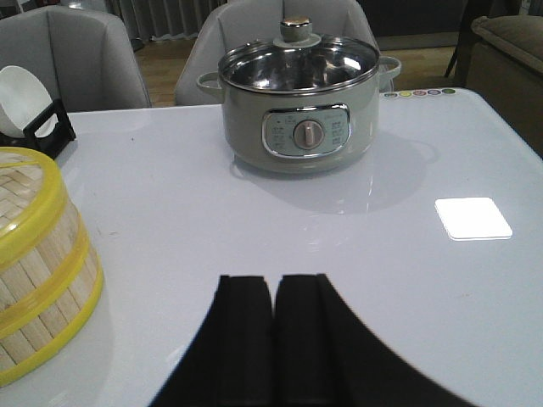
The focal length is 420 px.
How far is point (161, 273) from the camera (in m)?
0.487
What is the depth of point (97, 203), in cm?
60.8
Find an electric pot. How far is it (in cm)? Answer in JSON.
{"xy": [299, 102], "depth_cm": 53.4}
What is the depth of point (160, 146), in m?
0.734
